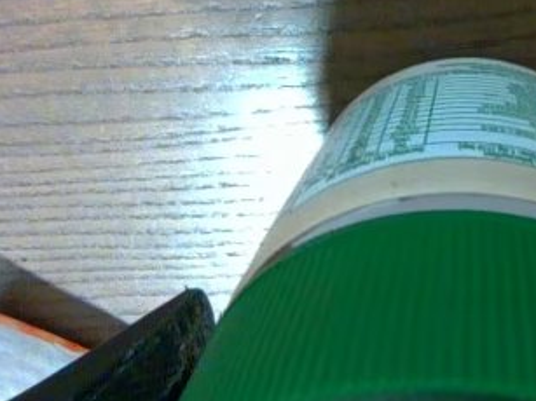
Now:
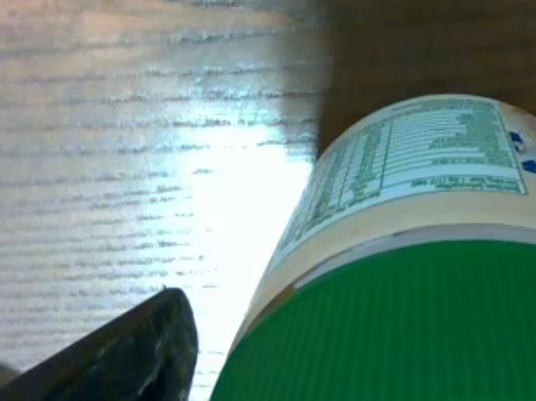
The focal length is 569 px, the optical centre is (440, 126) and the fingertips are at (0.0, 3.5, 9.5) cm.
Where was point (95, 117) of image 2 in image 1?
[156, 55]
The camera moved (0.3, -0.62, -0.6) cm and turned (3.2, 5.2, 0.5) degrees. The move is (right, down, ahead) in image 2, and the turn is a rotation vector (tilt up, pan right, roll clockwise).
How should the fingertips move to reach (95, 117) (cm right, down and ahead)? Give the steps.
Same point in image 1: (156, 55)
Lens distortion: small
Corrected for the turn = (156, 55) rotated by (-3.2, -5.2, -0.5) degrees = (90, 87)
Disparity in y = 87 - 117 = -30 px
Pixels from centre = 87 - 126 = -39 px
Depth = (focal length * move down - pixels from centre * move ahead) / disparity = (569 * (-0.62) - (-39) * (-0.6)) / (-30) = (-352.78 - 23.4) / (-30) = -376.18 / (-30) = 12.5 cm
Right of the camera = (x - centre x) * depth / focal length = (95 - 440) * 12.5 / 569 = -7.6 cm
Down from the camera = (y - centre y) * depth / focal length = (117 - 126) * 12.5 / 569 = -0.2 cm
From the fingertips = (right, down, depth) - fingertips = (-7.6, -0.2, 12.5) - (0.0, 3.5, 9.5) = (-7.6, -3.7, 3.0) cm
Would closing now pinch that exact spot? no
